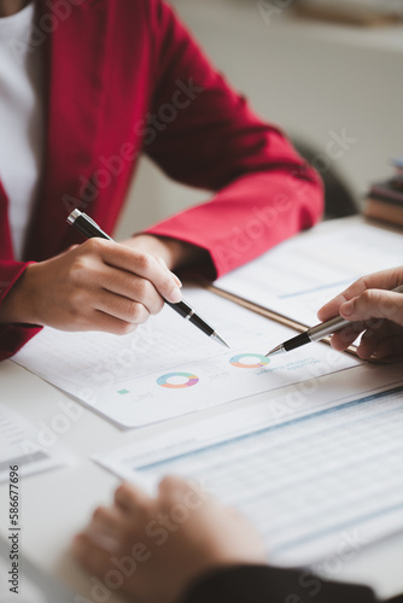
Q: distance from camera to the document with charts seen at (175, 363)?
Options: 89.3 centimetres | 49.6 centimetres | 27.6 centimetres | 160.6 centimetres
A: 89.3 centimetres
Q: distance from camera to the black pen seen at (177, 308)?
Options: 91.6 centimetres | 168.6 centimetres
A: 91.6 centimetres
